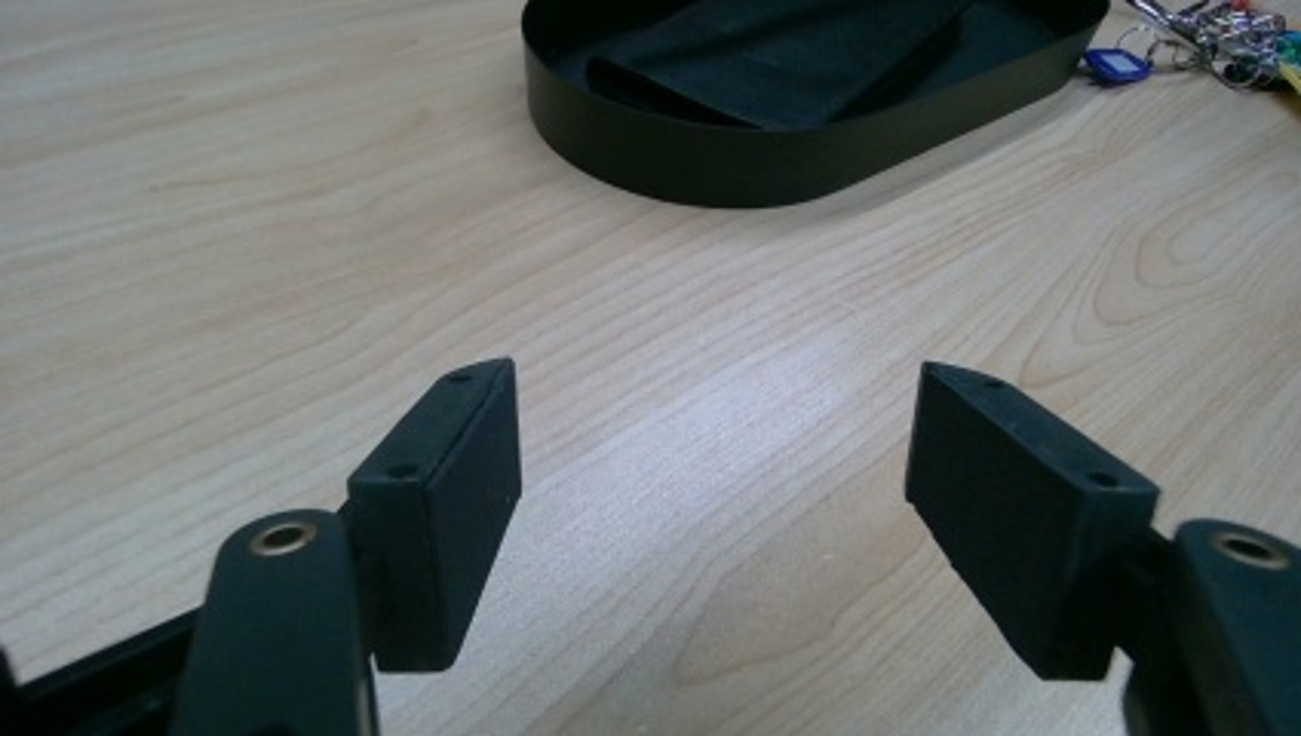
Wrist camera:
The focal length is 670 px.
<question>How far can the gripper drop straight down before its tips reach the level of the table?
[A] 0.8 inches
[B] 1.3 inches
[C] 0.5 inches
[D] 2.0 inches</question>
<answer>[D] 2.0 inches</answer>
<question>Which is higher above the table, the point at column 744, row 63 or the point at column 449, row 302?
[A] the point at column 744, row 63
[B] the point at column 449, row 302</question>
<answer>[A] the point at column 744, row 63</answer>
